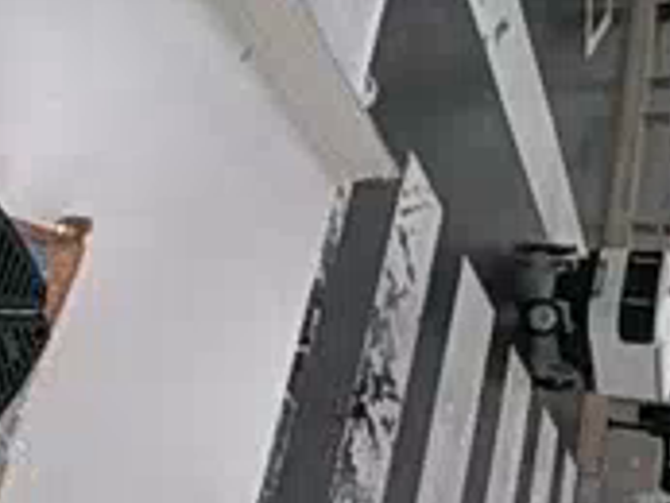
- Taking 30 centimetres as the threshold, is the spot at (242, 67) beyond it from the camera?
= Yes
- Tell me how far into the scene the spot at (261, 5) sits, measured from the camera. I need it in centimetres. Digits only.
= 45.7
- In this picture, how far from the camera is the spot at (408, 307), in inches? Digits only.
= 111.7
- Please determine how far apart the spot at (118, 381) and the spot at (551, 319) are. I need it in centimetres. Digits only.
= 413.7
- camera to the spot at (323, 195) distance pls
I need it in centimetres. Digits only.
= 57.7
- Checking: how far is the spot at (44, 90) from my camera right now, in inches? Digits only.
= 13.6
